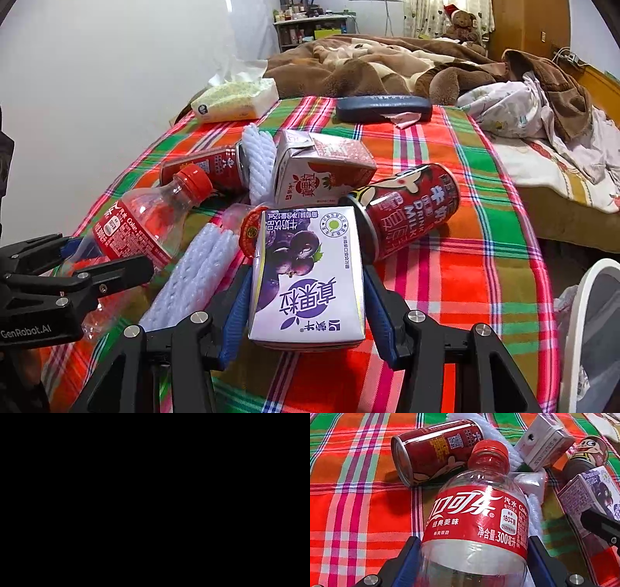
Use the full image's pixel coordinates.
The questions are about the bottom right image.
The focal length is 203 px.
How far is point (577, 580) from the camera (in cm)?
7.3
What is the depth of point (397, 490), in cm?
18.8
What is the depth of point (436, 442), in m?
0.172
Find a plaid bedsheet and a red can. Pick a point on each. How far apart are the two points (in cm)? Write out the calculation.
Plaid bedsheet: pixel (328, 520), depth ≈ 15.1 cm
Red can: pixel (438, 454), depth ≈ 17.4 cm
Offset in the image plane ≈ 12.0 cm
Depth offset = 17.4 - 15.1 = 2.3 cm
Total distance = √(offset in the image plane² + depth offset²) = √(12.0² + 2.3²) = 12.2 cm
